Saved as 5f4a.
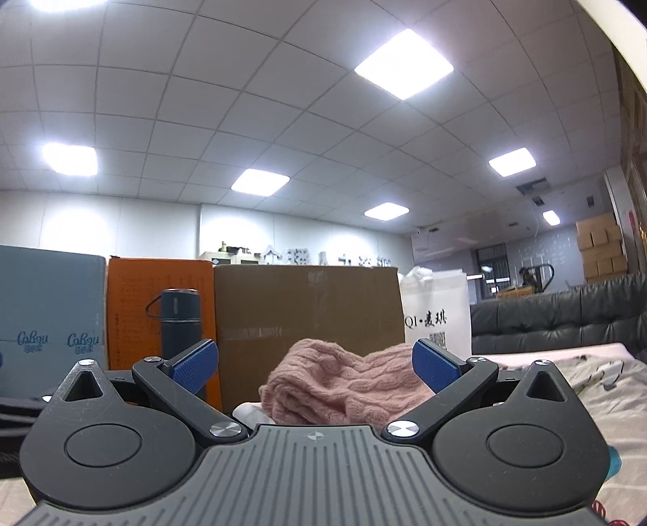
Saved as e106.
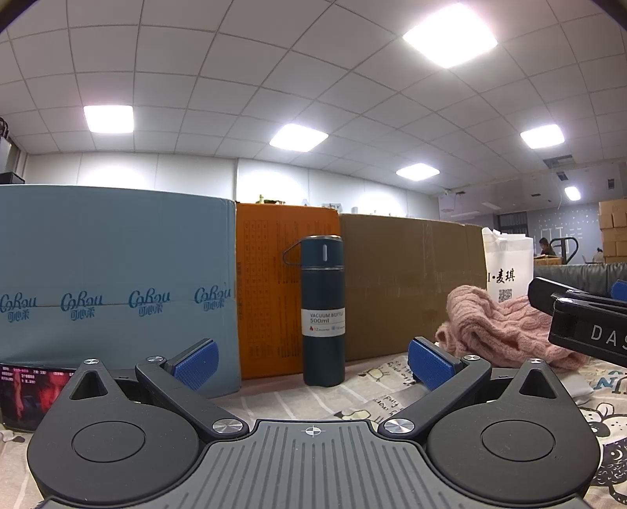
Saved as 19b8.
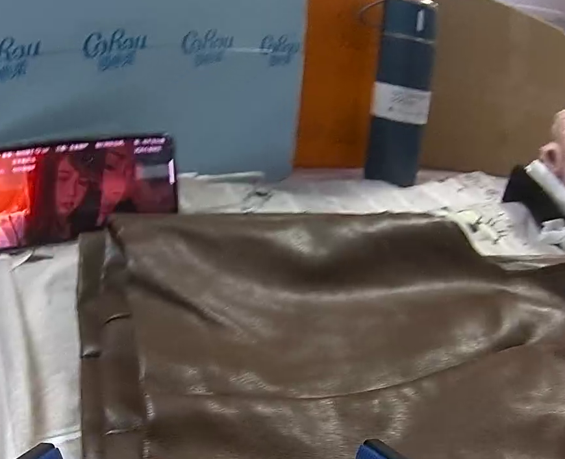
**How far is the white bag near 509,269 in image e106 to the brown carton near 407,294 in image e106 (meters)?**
0.399 meters

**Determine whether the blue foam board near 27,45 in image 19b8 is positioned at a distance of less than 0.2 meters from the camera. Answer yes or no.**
No

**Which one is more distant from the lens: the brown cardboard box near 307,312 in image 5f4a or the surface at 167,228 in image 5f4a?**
The surface at 167,228 in image 5f4a

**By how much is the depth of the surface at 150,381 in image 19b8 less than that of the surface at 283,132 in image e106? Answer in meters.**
3.116 meters

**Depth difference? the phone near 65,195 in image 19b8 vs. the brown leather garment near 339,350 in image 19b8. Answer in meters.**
0.107 meters

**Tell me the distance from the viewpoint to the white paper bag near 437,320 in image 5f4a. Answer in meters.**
0.731 meters

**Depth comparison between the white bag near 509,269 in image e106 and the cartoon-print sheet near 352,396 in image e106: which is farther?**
The white bag

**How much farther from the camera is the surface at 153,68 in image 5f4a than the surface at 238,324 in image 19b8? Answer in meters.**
1.377 meters

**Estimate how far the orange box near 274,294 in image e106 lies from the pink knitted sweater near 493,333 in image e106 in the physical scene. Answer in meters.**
0.326 meters

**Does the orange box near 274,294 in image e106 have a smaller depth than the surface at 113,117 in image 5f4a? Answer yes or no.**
Yes

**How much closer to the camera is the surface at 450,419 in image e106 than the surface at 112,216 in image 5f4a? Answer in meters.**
3.278 meters

